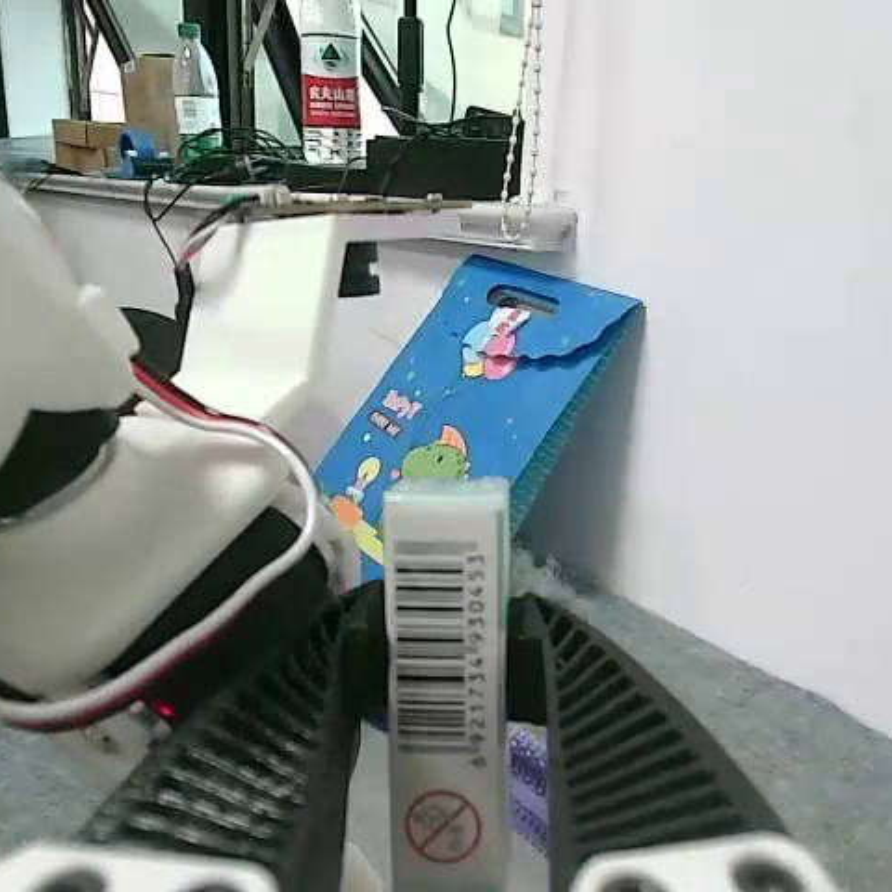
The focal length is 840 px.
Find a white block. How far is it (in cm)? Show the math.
Pixel: (445, 742)
Edges: (389, 687), (506, 684)
Apparent span = √((506 - 389)² + (687 - 684)²) = 117 px
True span ≈ 1.7 cm
Distance = focal length × true span / apparent span = 840 × 1.7 / 117 = 12.2 cm
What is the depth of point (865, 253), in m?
0.443
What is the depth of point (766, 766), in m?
0.440
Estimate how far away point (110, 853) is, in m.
0.071
